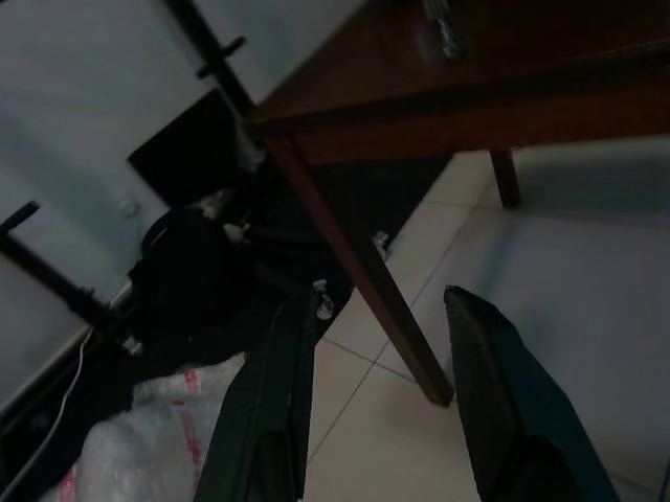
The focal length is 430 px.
The surface at [667, 207] and the surface at [606, 118]: which is further from the camera?
(a) the surface at [606, 118]
(b) the surface at [667, 207]
Answer: (b) the surface at [667, 207]
For this image, is the surface at [420, 378] less than 2000 millimetres away from the camera?
(a) Yes
(b) No
Answer: (a) Yes
The surface at [483, 105] is how far from the surface at [606, 118]?
(a) 32 millimetres
(b) 53 millimetres
(c) 86 millimetres
Answer: (c) 86 millimetres
Compute the depth of the surface at [351, 346] in camera coordinates.
(a) 2198 millimetres
(b) 10051 millimetres
(c) 1028 millimetres
(d) 4700 millimetres
Answer: (c) 1028 millimetres
Looking at this photo, is the surface at [474, 439] farther from the camera than the surface at [483, 105]?
(a) No
(b) Yes
Answer: (a) No
What distance is there between the surface at [667, 207] and the surface at [576, 104]?
(a) 804 millimetres
(b) 374 millimetres
Answer: (a) 804 millimetres
Work out how far the surface at [576, 104] is from the camera's viewpoint.
(a) 2160 millimetres
(b) 575 millimetres
(c) 297 millimetres
(d) 1114 millimetres
Answer: (c) 297 millimetres
Can you measure the surface at [351, 346] to the surface at [420, 378]?
(a) 156 millimetres
(b) 254 millimetres
Answer: (b) 254 millimetres
